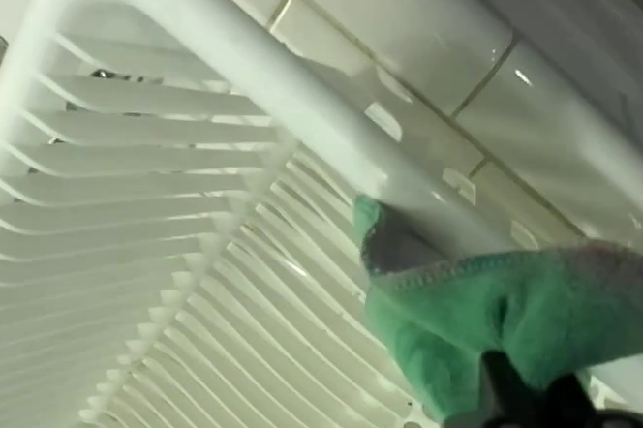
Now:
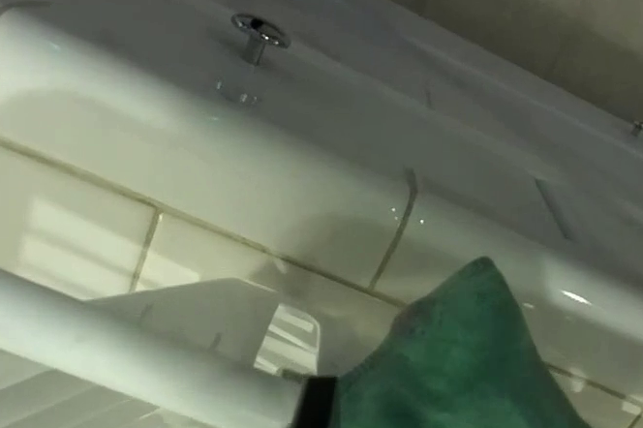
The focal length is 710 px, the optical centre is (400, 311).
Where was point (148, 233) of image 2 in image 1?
[276, 10]
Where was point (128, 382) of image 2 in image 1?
[263, 86]
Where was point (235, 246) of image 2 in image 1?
[347, 44]
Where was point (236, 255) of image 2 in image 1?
[345, 52]
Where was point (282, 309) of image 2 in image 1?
[375, 106]
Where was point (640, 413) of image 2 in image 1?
out of view
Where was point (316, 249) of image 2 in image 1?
[416, 66]
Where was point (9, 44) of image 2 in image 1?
out of view
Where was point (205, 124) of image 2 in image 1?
out of view
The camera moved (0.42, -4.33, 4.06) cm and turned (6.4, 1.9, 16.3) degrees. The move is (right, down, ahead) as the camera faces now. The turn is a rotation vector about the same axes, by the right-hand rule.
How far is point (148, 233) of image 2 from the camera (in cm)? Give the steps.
Match in image 1: (276, 10)
Lens distortion: small
Without the rotation = (276, 10) rotated by (-6.4, -1.9, -16.3) degrees = (190, 145)
Shift in y = 145 - 233 = -88 px
Pixels from centre = 145 - 311 = -166 px
Depth = (focal length · move down - pixels from centre · move ahead) / shift = (710 · (-4.33) - (-166) · 4.06) / (-88) = (-3074.3 - (-673.96)) / (-88) = -2400.34 / (-88) = 27.3 cm
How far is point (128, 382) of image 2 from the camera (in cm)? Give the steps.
Match in image 1: (263, 86)
Lens distortion: small
Without the rotation = (263, 86) rotated by (-6.4, -1.9, -16.3) degrees = (197, 218)
Shift in y = 218 - 382 = -164 px
Pixels from centre = 218 - 311 = -93 px
Depth = (focal length · move down - pixels from centre · move ahead) / shift = (710 · (-4.33) - (-93) · 4.06) / (-164) = (-3074.3 - (-377.58)) / (-164) = -2696.72 / (-164) = 16.4 cm
